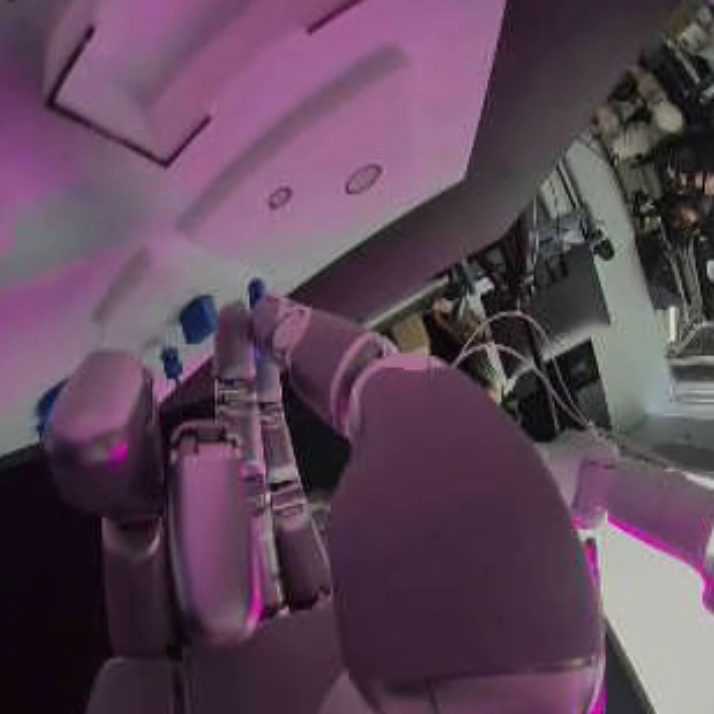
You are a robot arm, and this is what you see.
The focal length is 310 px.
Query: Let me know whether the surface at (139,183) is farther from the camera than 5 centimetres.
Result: Yes.
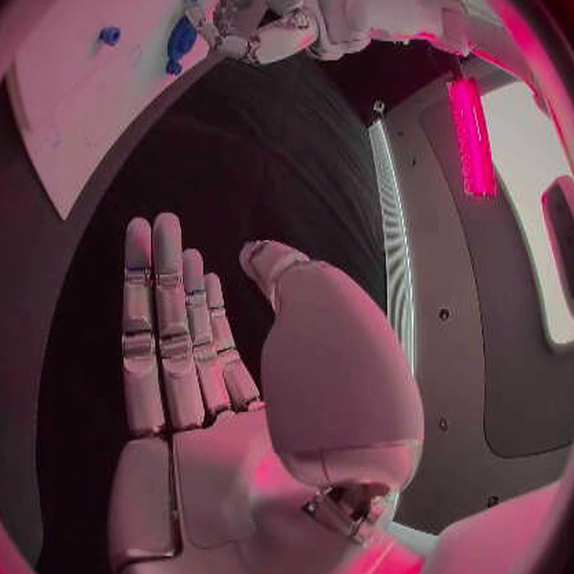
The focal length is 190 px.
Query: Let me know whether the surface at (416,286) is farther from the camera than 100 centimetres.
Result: Yes.
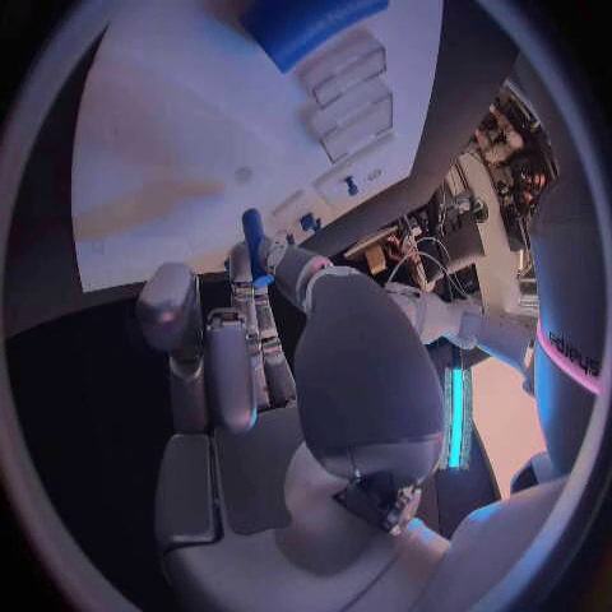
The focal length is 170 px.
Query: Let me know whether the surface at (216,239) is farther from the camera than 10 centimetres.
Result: Yes.
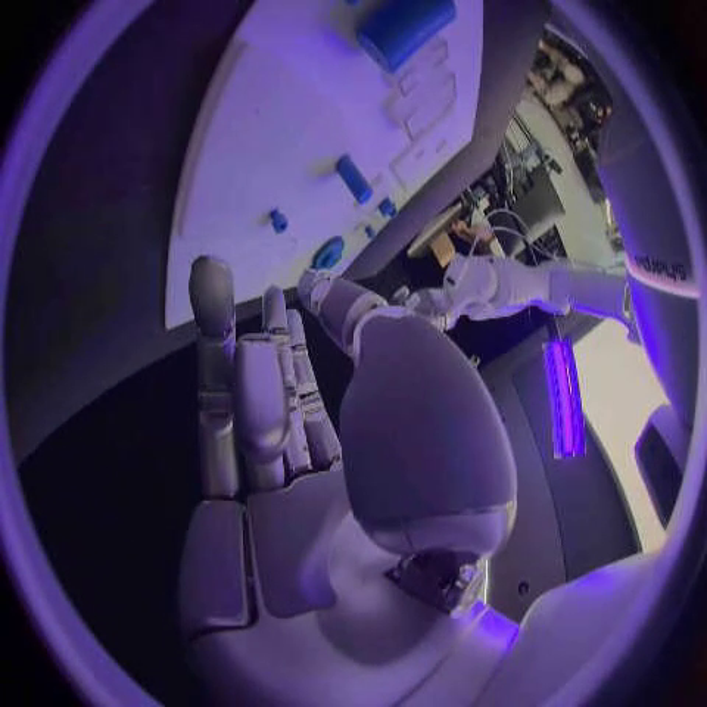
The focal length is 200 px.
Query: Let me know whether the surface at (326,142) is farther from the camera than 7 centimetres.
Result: Yes.
